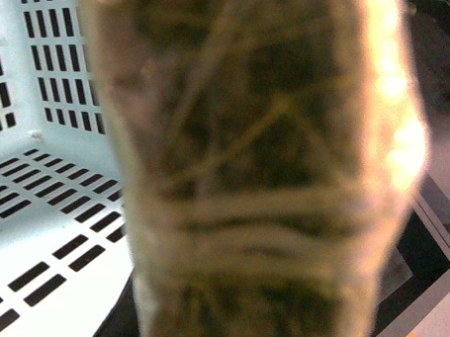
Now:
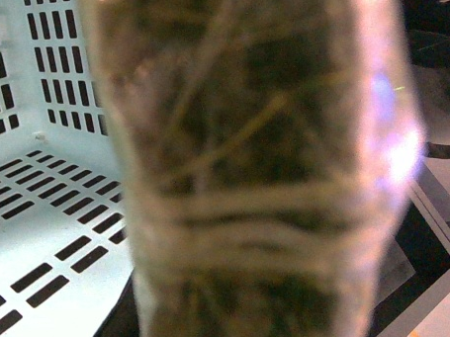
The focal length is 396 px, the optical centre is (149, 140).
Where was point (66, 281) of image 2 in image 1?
[63, 279]
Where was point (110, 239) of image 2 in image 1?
[107, 238]
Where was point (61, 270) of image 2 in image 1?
[59, 269]
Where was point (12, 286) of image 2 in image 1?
[9, 285]
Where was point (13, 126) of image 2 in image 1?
[10, 125]
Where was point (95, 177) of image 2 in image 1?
[92, 176]
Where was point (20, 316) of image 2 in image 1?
[17, 315]
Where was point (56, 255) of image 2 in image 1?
[54, 254]
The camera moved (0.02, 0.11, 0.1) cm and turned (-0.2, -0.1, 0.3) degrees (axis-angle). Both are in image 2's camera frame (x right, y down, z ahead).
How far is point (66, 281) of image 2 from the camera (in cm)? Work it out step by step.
Match in image 1: (63, 279)
Lens distortion: small
Corrected for the turn = (63, 279) rotated by (0.2, 0.1, -0.3) degrees = (65, 278)
Parallax in y = 278 - 281 = -3 px, too small to triangulate
Depth ~ 21.6 cm
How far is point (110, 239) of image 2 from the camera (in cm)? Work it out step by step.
Match in image 1: (107, 238)
Lens distortion: small
Corrected for the turn = (107, 238) rotated by (0.2, 0.1, -0.3) degrees = (108, 237)
Parallax in x = 108 - 110 = -2 px, too small to triangulate
Depth ~ 24.2 cm
